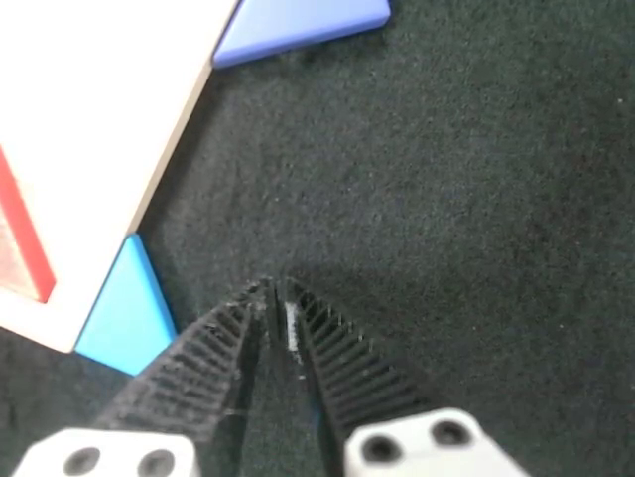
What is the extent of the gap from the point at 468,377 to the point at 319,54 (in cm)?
10.6

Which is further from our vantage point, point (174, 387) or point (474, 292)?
point (474, 292)

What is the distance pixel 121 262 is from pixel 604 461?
161mm

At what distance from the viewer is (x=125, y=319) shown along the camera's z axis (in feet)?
0.40

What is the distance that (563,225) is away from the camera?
13.7 centimetres

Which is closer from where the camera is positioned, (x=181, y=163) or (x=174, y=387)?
(x=174, y=387)

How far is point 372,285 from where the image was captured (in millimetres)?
135

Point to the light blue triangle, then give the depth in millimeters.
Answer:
[127,309], 122 millimeters

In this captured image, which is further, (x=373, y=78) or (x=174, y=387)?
(x=373, y=78)

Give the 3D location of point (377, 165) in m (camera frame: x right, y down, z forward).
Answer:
(0.019, -0.019, 0.132)

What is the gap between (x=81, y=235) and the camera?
0.12 m

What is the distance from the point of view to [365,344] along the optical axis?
0.326 feet

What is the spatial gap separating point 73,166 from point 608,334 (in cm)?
16.4

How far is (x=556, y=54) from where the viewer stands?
132mm

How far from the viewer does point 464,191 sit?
0.13 m

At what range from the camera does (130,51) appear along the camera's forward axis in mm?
117

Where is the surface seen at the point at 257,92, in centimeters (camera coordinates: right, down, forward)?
(-1.5, -3.9, 12.7)
